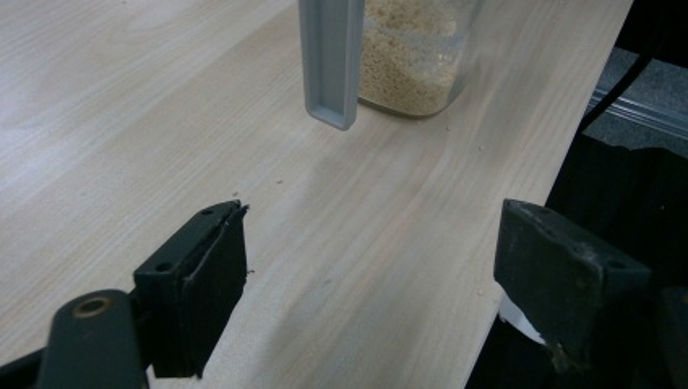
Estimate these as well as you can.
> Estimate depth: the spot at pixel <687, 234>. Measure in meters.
0.239 meters
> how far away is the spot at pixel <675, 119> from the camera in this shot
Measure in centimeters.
106.1 centimeters
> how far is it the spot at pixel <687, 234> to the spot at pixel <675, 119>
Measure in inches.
45.7 inches
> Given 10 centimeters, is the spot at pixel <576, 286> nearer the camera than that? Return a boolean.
True
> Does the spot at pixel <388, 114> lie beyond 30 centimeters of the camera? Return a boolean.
False
